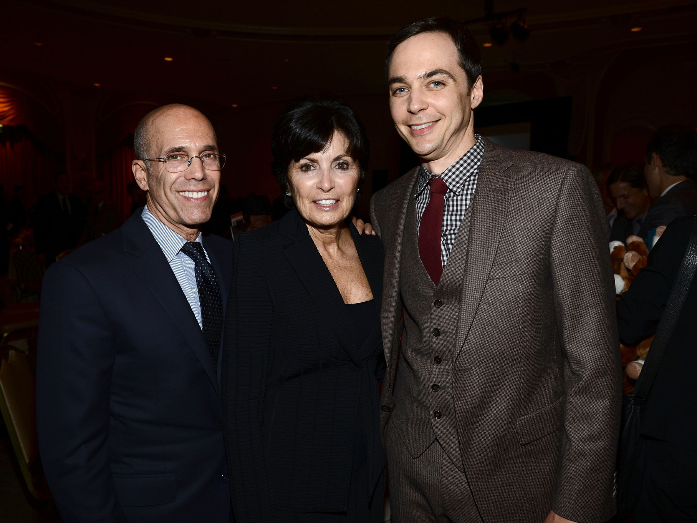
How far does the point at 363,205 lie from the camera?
13306mm

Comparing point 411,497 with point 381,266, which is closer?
point 411,497

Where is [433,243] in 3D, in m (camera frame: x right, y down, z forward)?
(0.25, -0.06, 1.47)

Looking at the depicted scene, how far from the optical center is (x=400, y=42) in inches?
59.7

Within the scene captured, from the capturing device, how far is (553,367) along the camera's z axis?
4.49 ft

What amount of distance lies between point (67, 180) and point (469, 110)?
754 centimetres

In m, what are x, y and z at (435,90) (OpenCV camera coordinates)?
(0.26, -0.51, 1.46)

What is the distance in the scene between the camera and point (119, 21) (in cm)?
752

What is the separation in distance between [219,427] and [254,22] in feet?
25.1

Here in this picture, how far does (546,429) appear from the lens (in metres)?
1.35

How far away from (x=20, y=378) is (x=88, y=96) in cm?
1176

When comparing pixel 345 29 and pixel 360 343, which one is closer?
pixel 360 343

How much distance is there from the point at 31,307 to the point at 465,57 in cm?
400

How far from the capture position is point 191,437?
4.77ft

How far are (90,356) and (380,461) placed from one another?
0.96 m

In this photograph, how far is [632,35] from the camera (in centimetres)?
805

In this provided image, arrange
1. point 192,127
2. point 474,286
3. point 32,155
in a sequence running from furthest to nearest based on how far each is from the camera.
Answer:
point 32,155 → point 192,127 → point 474,286

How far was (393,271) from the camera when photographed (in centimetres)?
154

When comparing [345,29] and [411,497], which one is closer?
[411,497]

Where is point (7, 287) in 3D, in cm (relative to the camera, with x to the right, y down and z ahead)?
(-362, 27, 521)

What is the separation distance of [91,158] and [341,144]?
1215 cm

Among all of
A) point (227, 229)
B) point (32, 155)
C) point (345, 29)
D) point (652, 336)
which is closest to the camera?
point (652, 336)

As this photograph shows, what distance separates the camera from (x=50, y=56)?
9.24m
